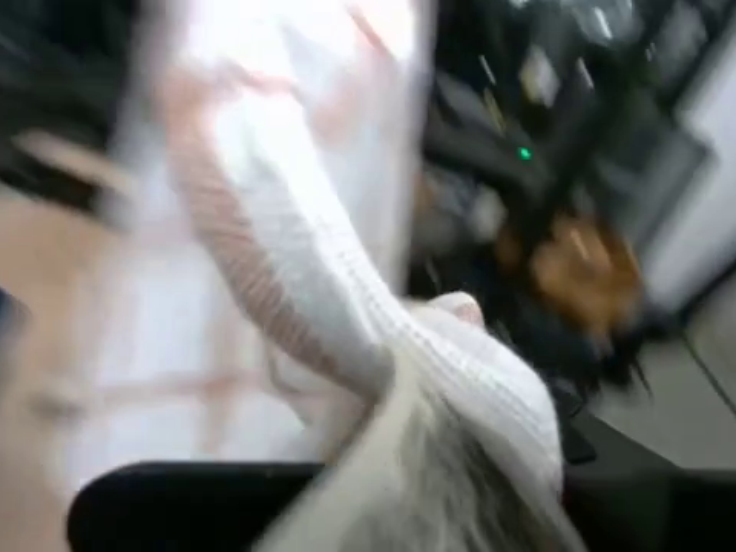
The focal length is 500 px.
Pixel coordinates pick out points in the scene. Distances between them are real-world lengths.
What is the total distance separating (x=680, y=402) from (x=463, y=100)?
5.570 ft

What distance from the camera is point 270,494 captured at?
0.117 feet

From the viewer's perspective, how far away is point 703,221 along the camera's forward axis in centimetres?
289.4

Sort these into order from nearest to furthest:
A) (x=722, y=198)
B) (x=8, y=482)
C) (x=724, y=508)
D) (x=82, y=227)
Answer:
1. (x=724, y=508)
2. (x=8, y=482)
3. (x=82, y=227)
4. (x=722, y=198)

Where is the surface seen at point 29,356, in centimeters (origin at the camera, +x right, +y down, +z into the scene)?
(-32.3, 7.7, 50.5)

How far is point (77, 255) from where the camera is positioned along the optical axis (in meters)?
0.66

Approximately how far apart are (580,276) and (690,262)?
2.31 meters

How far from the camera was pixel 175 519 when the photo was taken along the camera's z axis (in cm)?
3.8

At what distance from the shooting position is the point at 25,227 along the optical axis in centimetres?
67.0

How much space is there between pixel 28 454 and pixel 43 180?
0.46 m

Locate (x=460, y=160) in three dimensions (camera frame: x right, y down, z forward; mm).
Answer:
(192, -238, 1007)

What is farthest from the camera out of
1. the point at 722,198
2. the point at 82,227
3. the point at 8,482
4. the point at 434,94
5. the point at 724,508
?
the point at 722,198

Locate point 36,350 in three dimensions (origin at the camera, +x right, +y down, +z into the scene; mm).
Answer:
(-323, 73, 514)

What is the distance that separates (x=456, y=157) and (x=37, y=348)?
771 millimetres

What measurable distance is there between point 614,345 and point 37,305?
0.80 metres

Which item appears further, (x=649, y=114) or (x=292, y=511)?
(x=649, y=114)

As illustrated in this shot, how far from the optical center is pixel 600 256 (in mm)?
1310

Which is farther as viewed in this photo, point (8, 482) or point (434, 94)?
point (434, 94)

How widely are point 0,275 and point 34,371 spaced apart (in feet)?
0.53

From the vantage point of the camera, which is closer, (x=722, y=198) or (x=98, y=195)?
(x=98, y=195)

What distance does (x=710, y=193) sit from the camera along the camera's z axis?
2820 mm

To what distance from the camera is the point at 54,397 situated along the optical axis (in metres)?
0.48

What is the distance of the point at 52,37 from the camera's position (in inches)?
115.28
